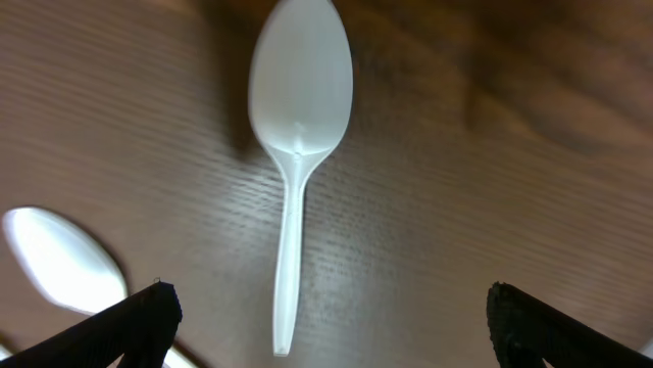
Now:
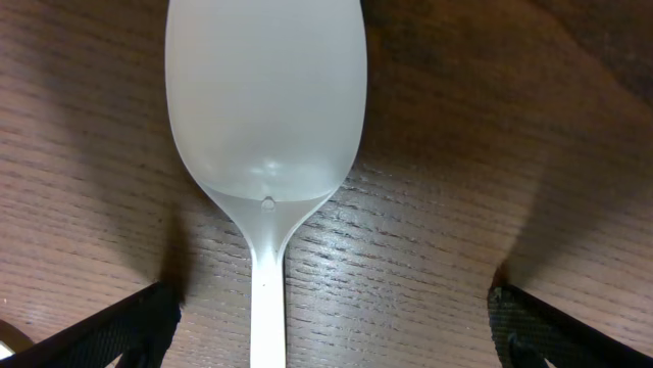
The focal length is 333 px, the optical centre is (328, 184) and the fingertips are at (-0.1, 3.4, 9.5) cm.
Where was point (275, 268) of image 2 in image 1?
[298, 199]
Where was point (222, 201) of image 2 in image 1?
[271, 151]
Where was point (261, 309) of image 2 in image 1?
[287, 232]
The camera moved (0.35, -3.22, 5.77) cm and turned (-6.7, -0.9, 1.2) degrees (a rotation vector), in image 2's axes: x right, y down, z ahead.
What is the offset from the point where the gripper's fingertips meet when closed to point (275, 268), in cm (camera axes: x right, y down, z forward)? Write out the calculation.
Same point in image 1: (298, 199)
Lens distortion: small
Corrected for the turn = (298, 199) rotated by (6.7, 0.9, -1.2) degrees = (303, 161)
Parallax in y = 161 - 268 = -107 px
Pixels from centre = 161 - 184 = -23 px
Depth = (focal length * move down - pixels from centre * move ahead) / parallax = (333 * (-3.22) - (-23) * 5.77) / (-107) = (-1072.26 - (-132.71)) / (-107) = -939.55 / (-107) = 8.8 cm
Right of the camera = (x - centre x) * depth / focal length = (275 - 328) * 8.8 / 333 = -1.4 cm
Down from the camera = (y - centre y) * depth / focal length = (268 - 184) * 8.8 / 333 = 2.2 cm
Offset = (right, down, depth) - fingertips = (-1.4, 2.2, 8.8) - (-0.1, 3.4, 9.5) = (-1.3, -1.2, -0.7) cm
Would the fingertips close on that exact spot? maybe
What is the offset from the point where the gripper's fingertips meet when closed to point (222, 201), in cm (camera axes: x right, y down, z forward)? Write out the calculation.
Same point in image 1: (271, 151)
Lens distortion: small
Corrected for the turn = (271, 151) rotated by (6.7, 0.9, -1.2) degrees = (274, 112)
Parallax in y = 112 - 201 = -89 px
Pixels from centre = 112 - 184 = -72 px
Depth = (focal length * move down - pixels from centre * move ahead) / parallax = (333 * (-3.22) - (-72) * 5.77) / (-89) = (-1072.26 - (-415.44)) / (-89) = -656.82 / (-89) = 7.4 cm
Right of the camera = (x - centre x) * depth / focal length = (222 - 328) * 7.4 / 333 = -2.4 cm
Down from the camera = (y - centre y) * depth / focal length = (201 - 184) * 7.4 / 333 = 0.4 cm
Offset = (right, down, depth) - fingertips = (-2.4, 0.4, 7.4) - (-0.1, 3.4, 9.5) = (-2.3, -3.0, -2.1) cm
Would the fingertips close on that exact spot? no
